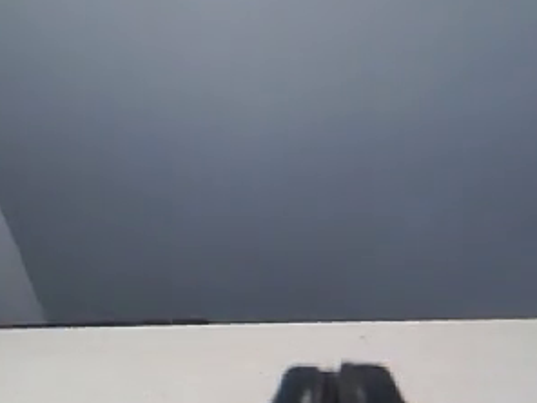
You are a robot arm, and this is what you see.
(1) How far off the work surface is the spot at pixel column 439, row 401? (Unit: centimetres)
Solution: 0.0 cm
